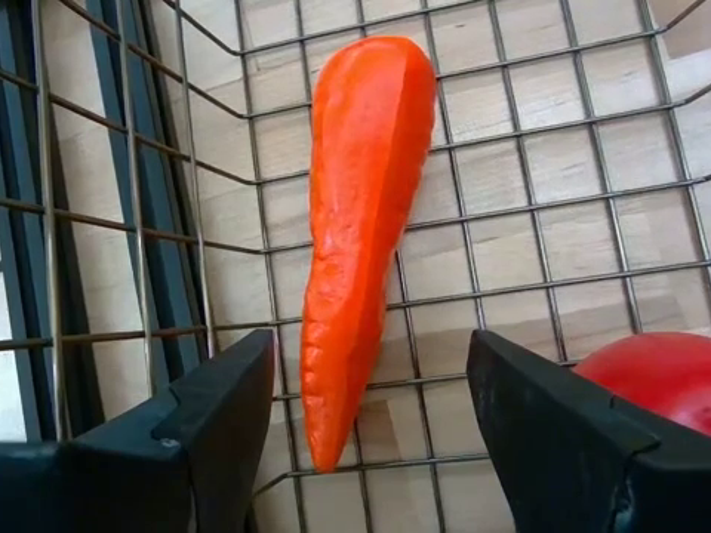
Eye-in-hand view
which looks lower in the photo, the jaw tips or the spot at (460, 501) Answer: In the photo, the spot at (460, 501) appears lower than the jaw tips.
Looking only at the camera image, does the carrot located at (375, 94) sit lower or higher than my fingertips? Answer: The carrot located at (375, 94) is higher in the camera image.
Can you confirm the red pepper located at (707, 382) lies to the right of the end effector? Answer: Yes.
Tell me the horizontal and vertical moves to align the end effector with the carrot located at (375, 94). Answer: Correction is 0.7 cm right and 5.6 cm up.
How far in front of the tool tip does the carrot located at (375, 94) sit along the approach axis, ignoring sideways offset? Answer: It's 5.0 cm.
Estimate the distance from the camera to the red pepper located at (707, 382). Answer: Maybe 9.5 cm.
